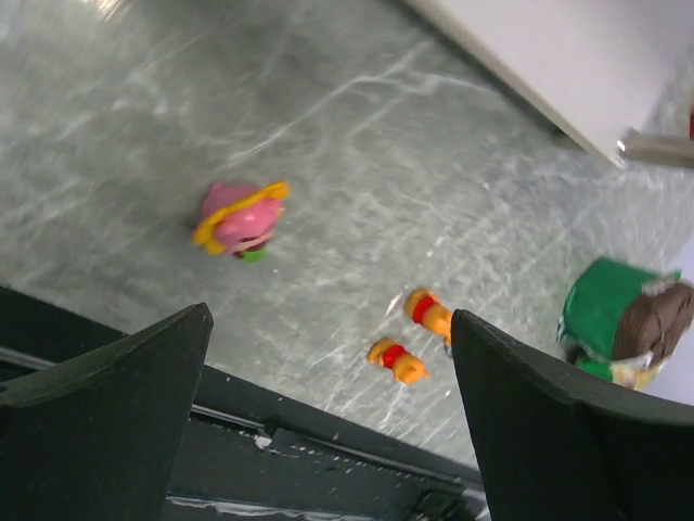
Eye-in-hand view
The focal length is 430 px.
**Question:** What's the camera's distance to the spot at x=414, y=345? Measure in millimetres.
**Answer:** roughly 425 millimetres

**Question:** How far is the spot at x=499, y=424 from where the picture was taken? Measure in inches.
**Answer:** roughly 4.0 inches

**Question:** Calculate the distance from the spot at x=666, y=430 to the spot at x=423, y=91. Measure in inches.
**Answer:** roughly 11.9 inches

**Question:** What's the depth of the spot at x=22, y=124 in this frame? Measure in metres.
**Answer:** roughly 0.192 metres

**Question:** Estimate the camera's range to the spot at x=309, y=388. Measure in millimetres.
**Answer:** roughly 362 millimetres

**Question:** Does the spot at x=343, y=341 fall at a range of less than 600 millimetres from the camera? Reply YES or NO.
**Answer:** YES

